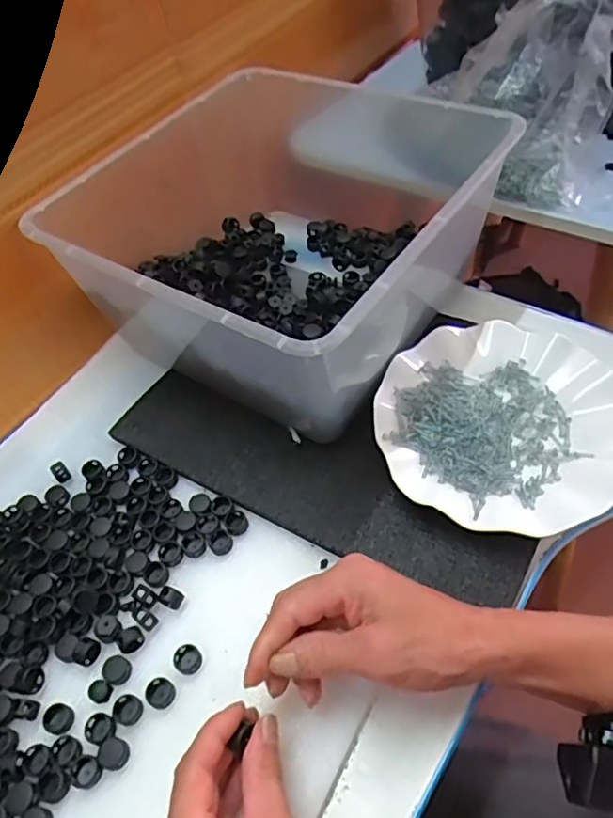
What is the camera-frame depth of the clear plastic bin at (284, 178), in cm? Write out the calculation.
Opposite edges: (519, 116), (274, 419)
True size parallel to the image plane ≈ 33.9 cm
Apparent size = √((519 − 274)² + (419 − 116)²) = 390 px
Focal length ≈ 590 px
Depth = focal length × true size ÷ apparent size = 590 × 33.9 ÷ 390 = 51.3 cm
